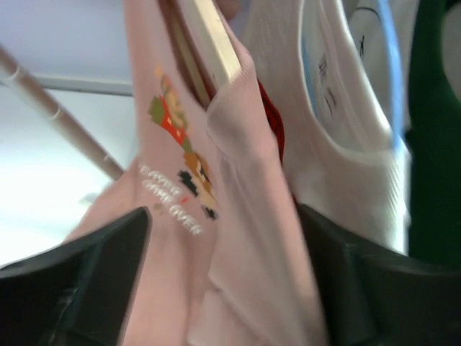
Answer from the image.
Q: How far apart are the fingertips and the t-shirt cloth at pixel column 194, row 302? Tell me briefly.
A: The t-shirt cloth at pixel column 194, row 302 is 30.8 cm away.
